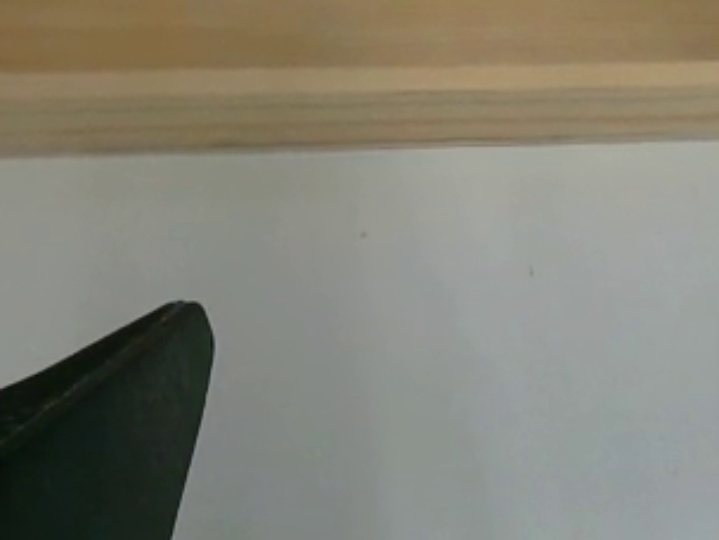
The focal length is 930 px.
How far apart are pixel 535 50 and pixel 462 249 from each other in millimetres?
133

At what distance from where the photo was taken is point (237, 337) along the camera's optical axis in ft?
1.47

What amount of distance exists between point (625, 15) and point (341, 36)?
0.17 m

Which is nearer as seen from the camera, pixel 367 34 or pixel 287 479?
pixel 287 479

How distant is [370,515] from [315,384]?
64 millimetres

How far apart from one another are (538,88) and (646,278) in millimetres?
111

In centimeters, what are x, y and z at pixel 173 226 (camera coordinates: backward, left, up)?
(-47.3, 9.1, 2.2)

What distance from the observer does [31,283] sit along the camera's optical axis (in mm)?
460

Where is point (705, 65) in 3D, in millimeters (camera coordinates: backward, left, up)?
(-454, -178, 105)

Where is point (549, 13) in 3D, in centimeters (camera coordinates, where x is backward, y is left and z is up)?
(-52.6, -11.2, 15.1)

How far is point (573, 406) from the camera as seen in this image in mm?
434

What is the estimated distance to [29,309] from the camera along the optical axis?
1.493 feet

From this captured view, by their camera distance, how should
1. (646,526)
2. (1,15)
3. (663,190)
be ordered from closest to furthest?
(646,526) < (663,190) < (1,15)

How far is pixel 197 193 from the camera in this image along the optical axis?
48.0 cm

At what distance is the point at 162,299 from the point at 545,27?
26.1 cm

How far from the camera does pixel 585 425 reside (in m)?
0.43

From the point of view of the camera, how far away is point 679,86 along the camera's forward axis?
451 millimetres

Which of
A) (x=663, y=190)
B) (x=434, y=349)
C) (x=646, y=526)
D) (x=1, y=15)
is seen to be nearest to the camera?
(x=646, y=526)

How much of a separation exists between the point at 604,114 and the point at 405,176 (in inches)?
4.30

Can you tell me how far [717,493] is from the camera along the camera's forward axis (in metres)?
0.42

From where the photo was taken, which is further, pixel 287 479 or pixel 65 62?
pixel 65 62

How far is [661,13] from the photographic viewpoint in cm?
52.7

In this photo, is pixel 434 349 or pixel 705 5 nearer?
pixel 434 349
